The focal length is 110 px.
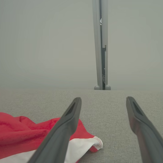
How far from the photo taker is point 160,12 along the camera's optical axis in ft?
1.678

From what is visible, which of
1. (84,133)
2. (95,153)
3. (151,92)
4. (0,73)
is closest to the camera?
(95,153)

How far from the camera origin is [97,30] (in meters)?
0.633

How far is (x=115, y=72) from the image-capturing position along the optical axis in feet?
2.345

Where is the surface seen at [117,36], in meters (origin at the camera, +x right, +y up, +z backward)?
(0.201, 0.254, -0.618)

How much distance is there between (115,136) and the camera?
9.65 inches

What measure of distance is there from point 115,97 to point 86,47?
1.295ft

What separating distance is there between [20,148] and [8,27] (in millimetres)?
739

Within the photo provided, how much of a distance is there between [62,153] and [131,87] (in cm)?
74.9

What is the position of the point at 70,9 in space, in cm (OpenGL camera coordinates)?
(-5.2, 37.1, -61.8)

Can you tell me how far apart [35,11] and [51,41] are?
0.536ft

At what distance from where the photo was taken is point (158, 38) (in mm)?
561

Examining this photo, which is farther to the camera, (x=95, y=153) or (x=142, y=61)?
(x=142, y=61)

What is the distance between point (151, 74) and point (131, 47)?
0.220 m

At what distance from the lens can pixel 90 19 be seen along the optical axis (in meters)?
0.617

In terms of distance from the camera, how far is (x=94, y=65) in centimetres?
72.1

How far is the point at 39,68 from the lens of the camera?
0.810 m

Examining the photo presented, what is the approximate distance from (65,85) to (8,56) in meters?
0.397

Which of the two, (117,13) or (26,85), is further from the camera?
(26,85)

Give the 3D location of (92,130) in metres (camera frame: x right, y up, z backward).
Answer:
(0.027, -0.122, -0.272)

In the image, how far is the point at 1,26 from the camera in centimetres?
73.9

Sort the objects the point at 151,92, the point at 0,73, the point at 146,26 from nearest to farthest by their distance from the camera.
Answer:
the point at 151,92, the point at 146,26, the point at 0,73

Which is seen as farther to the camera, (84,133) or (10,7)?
(10,7)
